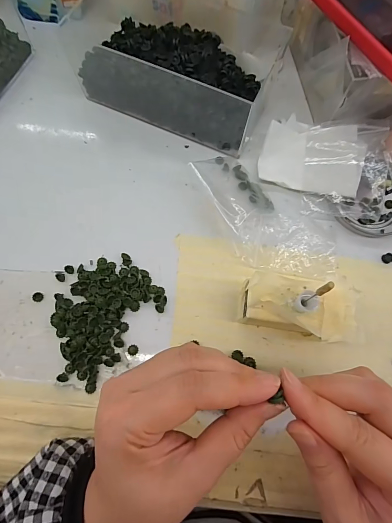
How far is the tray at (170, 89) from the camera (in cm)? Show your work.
Opposite edges: (59, 36), (285, 49)
Actual span ~ 21.7 cm
Apparent span = sqrt((285 - 59)**2 + (49 - 36)**2) = 226 px
Focal length ~ 310 px
Distance from the camera = focal length * actual span / apparent span = 310 * 21.7 / 226 = 29.8 cm
